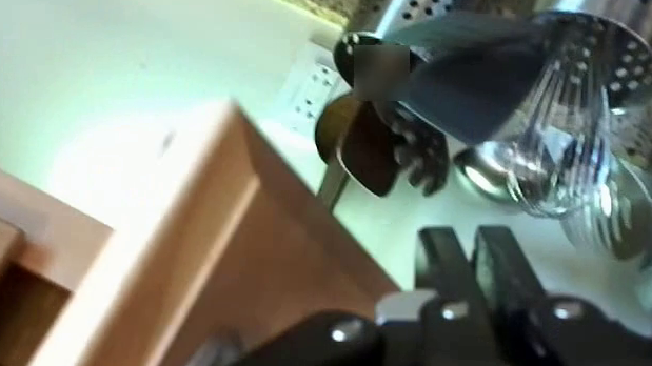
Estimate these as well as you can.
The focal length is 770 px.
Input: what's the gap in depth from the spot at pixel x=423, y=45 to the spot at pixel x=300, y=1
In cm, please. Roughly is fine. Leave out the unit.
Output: 29
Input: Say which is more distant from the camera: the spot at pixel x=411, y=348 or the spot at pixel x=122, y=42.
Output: spot at pixel x=122, y=42
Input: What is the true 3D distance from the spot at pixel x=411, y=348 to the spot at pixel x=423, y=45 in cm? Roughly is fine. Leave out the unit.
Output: 47
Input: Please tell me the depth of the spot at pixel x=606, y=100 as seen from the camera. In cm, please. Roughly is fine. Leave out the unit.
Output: 61
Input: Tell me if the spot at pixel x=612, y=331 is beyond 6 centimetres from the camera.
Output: yes
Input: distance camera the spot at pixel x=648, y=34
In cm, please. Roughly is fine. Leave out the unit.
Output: 55
